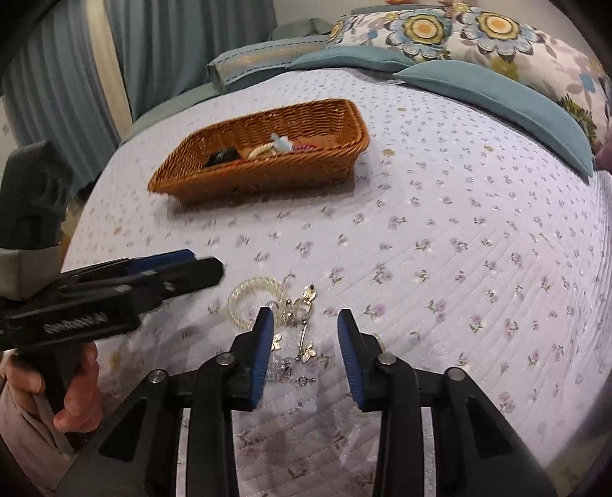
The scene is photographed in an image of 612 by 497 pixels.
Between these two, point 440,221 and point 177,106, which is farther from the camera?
point 177,106

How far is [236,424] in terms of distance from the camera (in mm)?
118

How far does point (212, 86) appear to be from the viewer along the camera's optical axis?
1.336 meters

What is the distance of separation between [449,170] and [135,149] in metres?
0.904

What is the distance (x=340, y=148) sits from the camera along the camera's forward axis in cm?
21.0

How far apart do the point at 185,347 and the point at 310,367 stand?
0.334 feet

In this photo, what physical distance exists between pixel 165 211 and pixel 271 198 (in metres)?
0.165

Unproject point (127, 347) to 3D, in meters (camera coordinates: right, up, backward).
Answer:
(-0.168, -0.088, -0.164)

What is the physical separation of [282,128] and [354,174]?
0.534 ft

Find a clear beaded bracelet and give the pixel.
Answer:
[245, 298]

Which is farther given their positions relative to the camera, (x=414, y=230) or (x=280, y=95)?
(x=280, y=95)

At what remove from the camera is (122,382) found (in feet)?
0.458

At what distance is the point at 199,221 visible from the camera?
0.272 m

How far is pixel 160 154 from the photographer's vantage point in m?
0.480

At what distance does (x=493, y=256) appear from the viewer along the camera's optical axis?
0.545 feet

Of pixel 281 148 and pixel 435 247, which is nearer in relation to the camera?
pixel 435 247

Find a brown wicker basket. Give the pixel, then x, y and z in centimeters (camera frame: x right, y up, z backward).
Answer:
(275, 172), at (-3.0, 8.8, -23.9)

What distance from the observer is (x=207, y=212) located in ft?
0.924

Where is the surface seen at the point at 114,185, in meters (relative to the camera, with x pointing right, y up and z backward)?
(-0.482, 0.178, -0.434)
